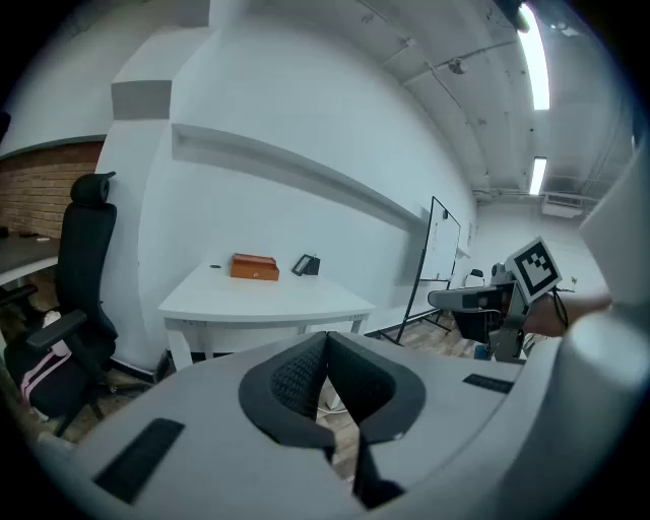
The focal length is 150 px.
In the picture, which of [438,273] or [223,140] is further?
[438,273]

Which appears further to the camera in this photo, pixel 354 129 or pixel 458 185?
pixel 458 185

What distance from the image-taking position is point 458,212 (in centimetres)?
235.7

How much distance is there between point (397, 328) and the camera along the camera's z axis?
215.2 centimetres

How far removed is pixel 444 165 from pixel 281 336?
3.144 metres

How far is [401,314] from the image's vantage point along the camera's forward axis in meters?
2.117

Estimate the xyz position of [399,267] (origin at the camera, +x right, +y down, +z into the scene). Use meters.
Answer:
(0.916, 0.097, 1.810)

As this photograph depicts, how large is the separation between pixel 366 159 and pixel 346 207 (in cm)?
42.5

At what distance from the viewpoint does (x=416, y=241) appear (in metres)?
1.909

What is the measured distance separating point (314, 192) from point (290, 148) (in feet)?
1.183

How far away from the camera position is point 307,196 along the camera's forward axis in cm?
106.9

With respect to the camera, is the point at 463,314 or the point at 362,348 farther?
the point at 463,314

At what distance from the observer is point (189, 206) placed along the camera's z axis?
0.713m

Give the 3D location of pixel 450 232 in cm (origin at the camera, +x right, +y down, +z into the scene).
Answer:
(176.8, -39.8, 182.2)

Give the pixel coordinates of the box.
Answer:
(254,266)

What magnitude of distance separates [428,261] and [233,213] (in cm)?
189.2

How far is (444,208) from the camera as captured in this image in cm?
158.5

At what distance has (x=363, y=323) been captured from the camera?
71.8 cm
